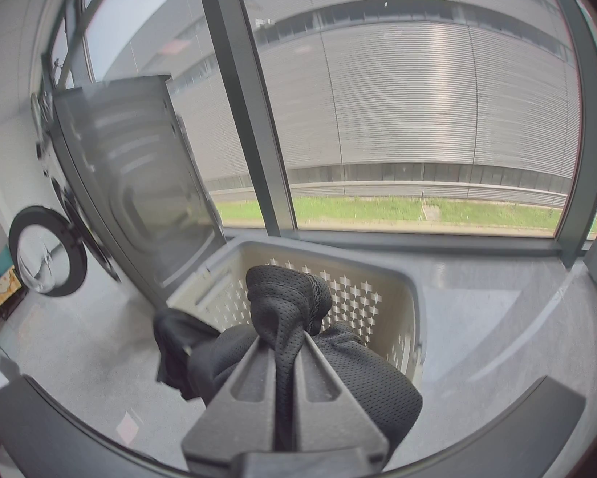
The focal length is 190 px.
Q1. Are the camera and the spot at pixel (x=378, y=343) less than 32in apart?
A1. yes

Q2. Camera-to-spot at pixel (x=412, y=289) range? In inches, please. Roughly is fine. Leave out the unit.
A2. 10

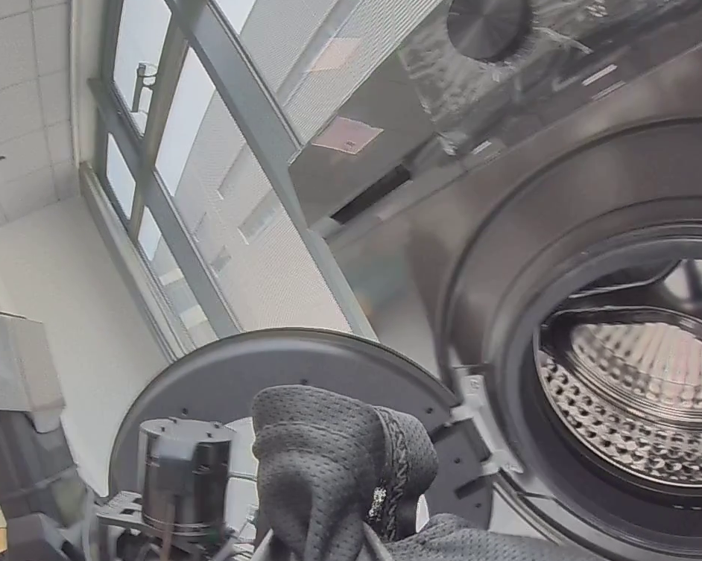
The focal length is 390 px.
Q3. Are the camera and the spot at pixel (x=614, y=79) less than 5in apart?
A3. no

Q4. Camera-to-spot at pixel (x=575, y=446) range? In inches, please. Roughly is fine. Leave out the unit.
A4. 15

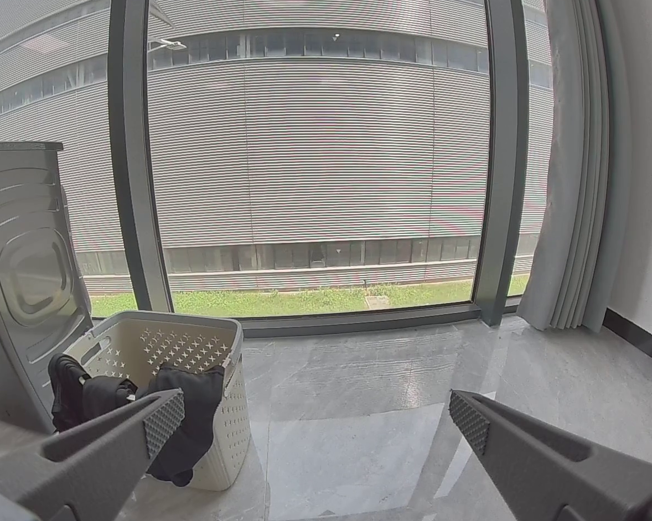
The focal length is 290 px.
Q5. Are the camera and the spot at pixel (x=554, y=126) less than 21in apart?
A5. no

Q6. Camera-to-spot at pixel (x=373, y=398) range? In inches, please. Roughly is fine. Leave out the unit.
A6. 34

